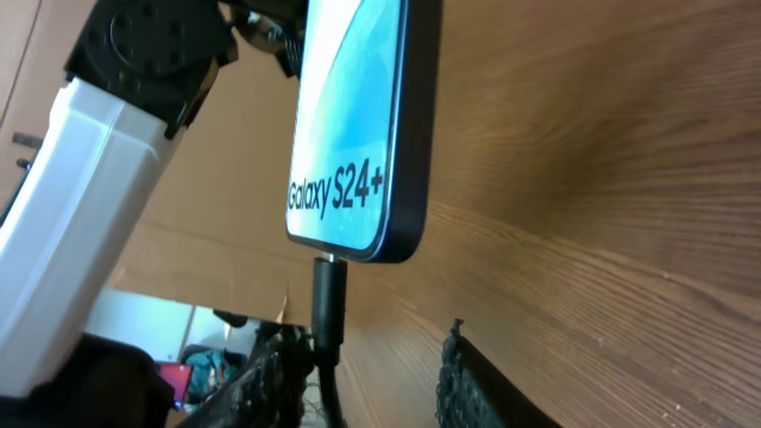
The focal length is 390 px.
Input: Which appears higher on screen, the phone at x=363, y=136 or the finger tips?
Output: In the image, the phone at x=363, y=136 appears higher than the finger tips.
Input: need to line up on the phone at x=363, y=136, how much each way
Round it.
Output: Shift it 0 cm left and 5 cm up.
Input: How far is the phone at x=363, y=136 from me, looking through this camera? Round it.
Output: Around 8 cm.
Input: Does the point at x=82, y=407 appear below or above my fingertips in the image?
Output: The point at x=82, y=407 appears below the fingertips in the image.
